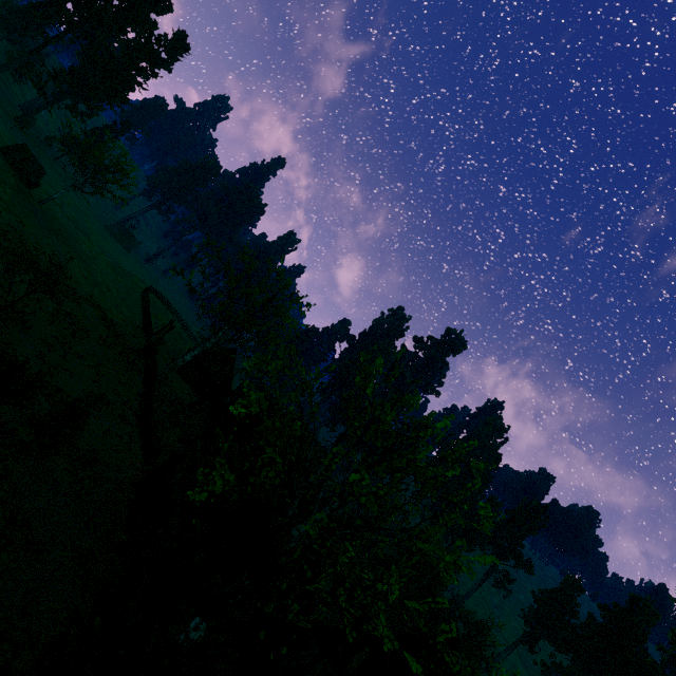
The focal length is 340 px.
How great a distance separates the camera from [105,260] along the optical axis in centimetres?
5019

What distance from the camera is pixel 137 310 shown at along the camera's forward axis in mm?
46688

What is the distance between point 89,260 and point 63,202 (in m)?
19.7

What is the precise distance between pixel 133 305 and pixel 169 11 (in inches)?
1896

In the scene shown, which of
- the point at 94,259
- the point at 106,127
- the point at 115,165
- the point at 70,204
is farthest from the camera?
the point at 106,127

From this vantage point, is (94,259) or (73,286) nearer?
(73,286)

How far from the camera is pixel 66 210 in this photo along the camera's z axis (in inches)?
1937

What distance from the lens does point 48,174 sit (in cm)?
5428

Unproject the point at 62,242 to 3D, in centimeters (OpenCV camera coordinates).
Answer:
(-2854, -992, 3506)

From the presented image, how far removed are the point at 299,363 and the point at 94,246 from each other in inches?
2091

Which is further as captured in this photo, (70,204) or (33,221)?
(70,204)

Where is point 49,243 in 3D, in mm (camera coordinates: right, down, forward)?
(-26549, -8688, 31062)

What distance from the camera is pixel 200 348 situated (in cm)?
3169

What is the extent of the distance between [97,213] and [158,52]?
35327 mm

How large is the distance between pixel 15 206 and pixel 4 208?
7.57 ft

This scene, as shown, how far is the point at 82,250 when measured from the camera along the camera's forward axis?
41781mm

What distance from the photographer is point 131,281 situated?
53.0 m

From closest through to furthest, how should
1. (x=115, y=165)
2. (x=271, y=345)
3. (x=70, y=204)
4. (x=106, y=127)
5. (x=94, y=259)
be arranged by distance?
(x=271, y=345) → (x=115, y=165) → (x=94, y=259) → (x=70, y=204) → (x=106, y=127)

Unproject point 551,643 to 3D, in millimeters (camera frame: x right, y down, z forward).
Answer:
(38226, 54649, 60406)

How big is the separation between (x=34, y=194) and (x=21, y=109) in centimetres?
4890

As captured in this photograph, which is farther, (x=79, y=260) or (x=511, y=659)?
(x=511, y=659)

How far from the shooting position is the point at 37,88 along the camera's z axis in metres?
55.5

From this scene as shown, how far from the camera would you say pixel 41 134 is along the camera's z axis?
6756 centimetres
